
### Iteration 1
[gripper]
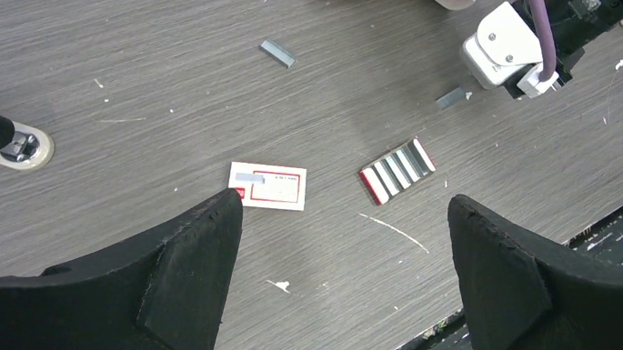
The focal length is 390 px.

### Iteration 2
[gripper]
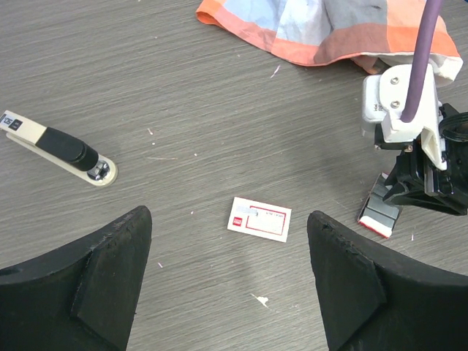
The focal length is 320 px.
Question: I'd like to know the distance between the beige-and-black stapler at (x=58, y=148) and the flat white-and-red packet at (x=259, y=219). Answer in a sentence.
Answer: The direct distance between the beige-and-black stapler at (x=58, y=148) and the flat white-and-red packet at (x=259, y=219) works out to 22.9 cm.

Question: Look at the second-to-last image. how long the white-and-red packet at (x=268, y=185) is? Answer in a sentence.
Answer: Lengthwise, the white-and-red packet at (x=268, y=185) comes in at around 6.8 cm.

